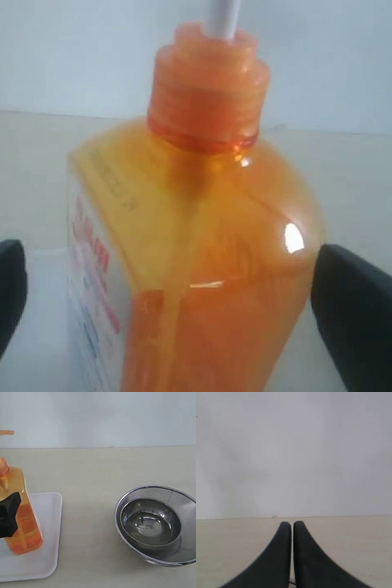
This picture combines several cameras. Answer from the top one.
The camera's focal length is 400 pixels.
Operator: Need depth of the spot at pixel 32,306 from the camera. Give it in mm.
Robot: I'd say 325 millimetres.
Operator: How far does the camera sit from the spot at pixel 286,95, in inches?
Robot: Around 24.0 inches.
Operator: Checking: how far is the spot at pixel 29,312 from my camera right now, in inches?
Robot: The spot at pixel 29,312 sits about 12.6 inches away.
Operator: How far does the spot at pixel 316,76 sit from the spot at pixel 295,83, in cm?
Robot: My estimate is 3.1 centimetres.
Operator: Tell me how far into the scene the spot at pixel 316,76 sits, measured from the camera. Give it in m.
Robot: 0.595 metres.
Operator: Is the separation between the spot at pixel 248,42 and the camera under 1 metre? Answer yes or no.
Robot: yes
